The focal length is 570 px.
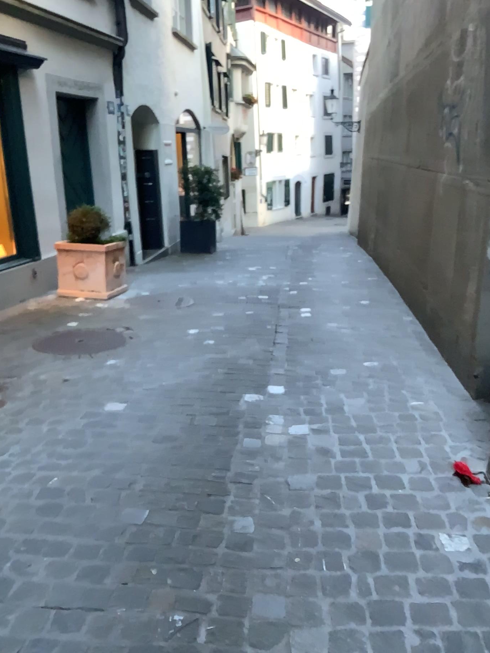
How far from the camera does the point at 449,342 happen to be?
3.39 metres

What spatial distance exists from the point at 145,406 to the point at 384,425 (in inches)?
49.5

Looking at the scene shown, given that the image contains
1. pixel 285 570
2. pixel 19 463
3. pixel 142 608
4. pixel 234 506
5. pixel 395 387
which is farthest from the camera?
pixel 395 387

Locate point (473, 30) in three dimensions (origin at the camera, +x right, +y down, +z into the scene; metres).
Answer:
(1.21, -1.57, 3.01)

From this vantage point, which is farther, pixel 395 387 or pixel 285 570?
pixel 395 387

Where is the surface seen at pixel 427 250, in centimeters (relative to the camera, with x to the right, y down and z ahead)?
(136, -56, 425)

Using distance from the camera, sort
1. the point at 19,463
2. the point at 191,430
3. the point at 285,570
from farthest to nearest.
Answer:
the point at 191,430 > the point at 19,463 > the point at 285,570

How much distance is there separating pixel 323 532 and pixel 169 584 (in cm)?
56

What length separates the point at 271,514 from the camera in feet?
7.03

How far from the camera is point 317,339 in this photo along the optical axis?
4.31m

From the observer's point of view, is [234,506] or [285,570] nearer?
[285,570]

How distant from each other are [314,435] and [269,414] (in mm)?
349

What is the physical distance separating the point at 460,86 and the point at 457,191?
1.93 feet

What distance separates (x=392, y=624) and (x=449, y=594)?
22 centimetres

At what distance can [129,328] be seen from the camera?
15.3 ft

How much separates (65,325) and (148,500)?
2836 mm

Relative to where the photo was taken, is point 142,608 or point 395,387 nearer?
point 142,608

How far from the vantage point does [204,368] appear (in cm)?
372

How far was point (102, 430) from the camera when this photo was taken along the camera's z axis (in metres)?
2.81

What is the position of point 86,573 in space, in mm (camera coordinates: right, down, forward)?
(-495, 769, 1809)

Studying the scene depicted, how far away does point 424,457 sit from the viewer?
2478 mm

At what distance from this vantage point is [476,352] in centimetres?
296

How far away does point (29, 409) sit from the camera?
10.1ft
